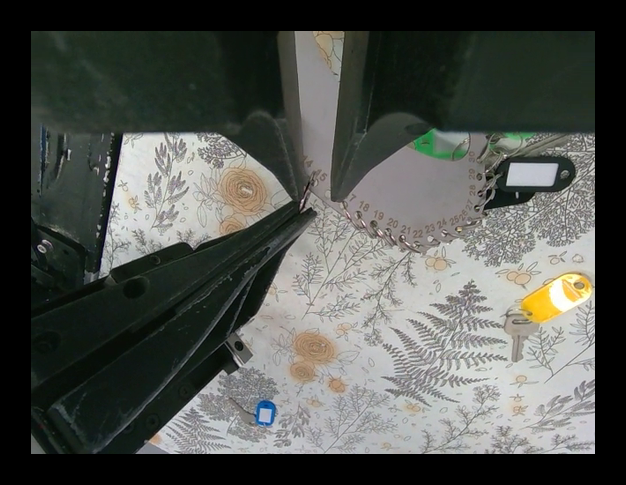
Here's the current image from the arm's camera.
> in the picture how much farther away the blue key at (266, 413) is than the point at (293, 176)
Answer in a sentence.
Taking the point at (293, 176) as the reference, the blue key at (266, 413) is farther away by 29.9 cm.
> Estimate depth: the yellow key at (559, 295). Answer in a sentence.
Relative to the camera, the yellow key at (559, 295) sits at a depth of 24.5 cm.
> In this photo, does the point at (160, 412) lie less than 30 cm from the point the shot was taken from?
yes
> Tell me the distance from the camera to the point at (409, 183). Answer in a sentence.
The point at (409, 183) lies at roughly 18.4 cm from the camera.
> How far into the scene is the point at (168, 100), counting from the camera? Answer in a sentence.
From where the picture was taken, the point at (168, 100) is about 3.2 cm away.
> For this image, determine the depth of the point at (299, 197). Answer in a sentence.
The point at (299, 197) has a depth from the camera of 13.9 cm.
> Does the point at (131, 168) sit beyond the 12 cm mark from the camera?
yes
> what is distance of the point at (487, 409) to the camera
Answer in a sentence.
Looking through the camera, the point at (487, 409) is about 32.7 cm away.
